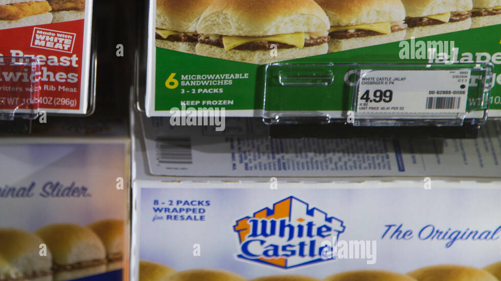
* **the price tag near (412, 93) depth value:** 0.484 meters
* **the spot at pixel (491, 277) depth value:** 0.524 meters
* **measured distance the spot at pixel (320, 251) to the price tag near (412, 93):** 0.106 meters
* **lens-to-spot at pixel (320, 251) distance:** 0.518 meters
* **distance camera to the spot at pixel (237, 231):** 0.513 meters
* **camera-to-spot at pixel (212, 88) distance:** 0.487 meters
